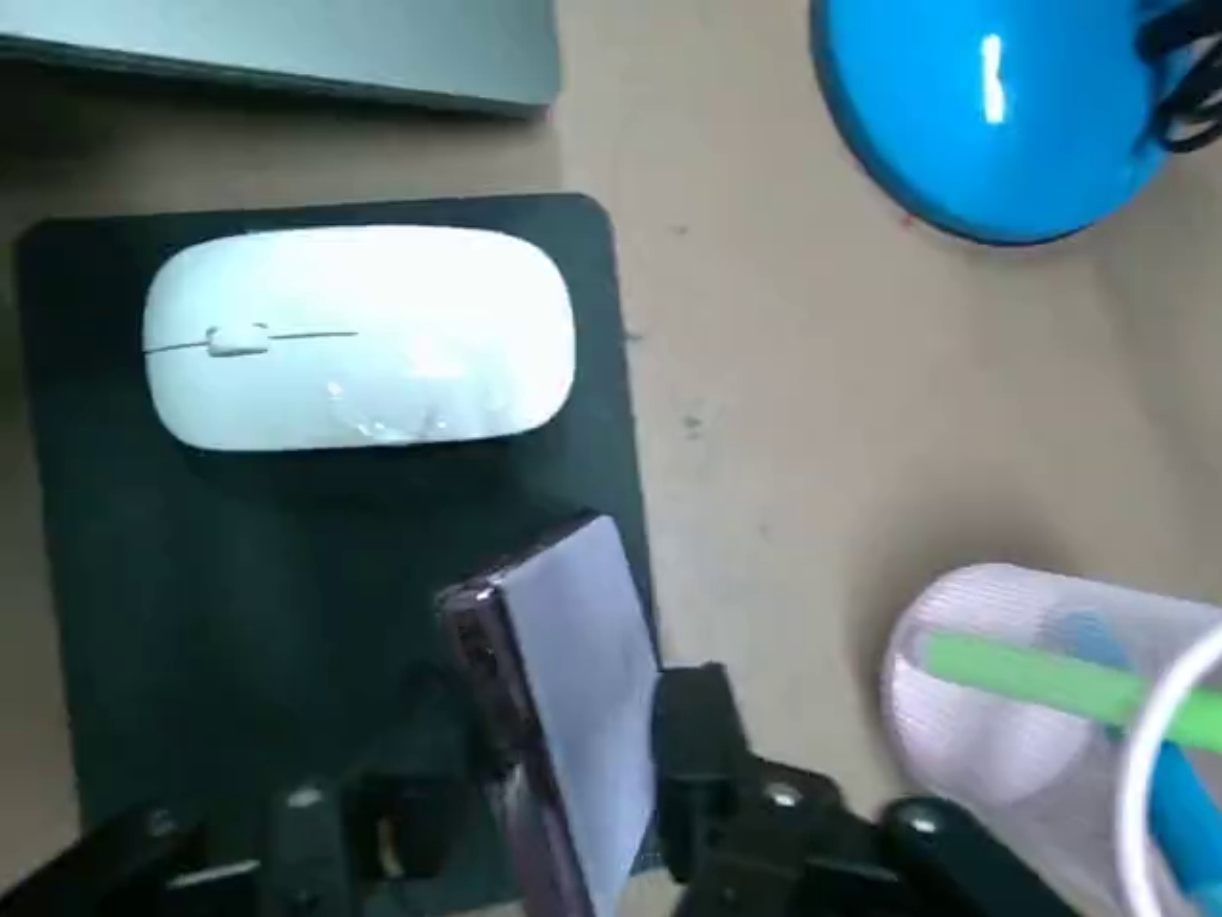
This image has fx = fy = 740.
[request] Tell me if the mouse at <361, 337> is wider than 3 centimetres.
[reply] Yes
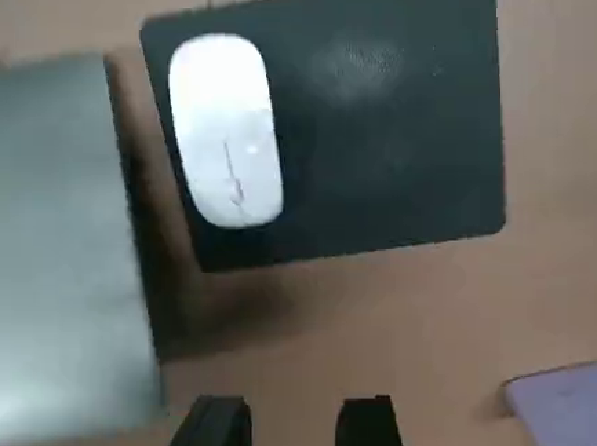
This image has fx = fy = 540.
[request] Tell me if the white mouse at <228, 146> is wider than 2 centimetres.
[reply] Yes
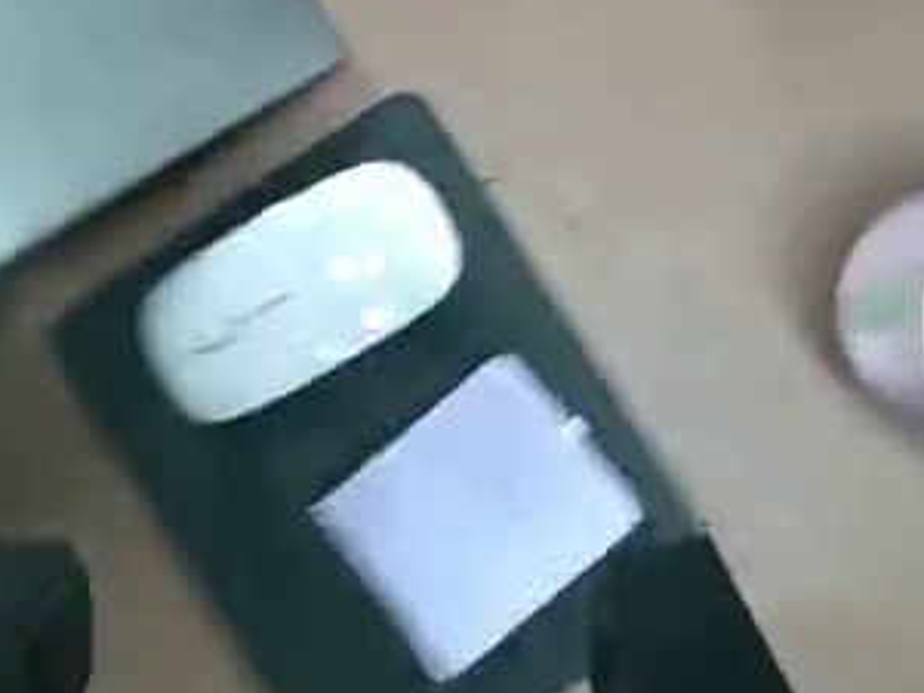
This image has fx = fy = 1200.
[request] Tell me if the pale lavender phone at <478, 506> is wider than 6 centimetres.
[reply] Yes
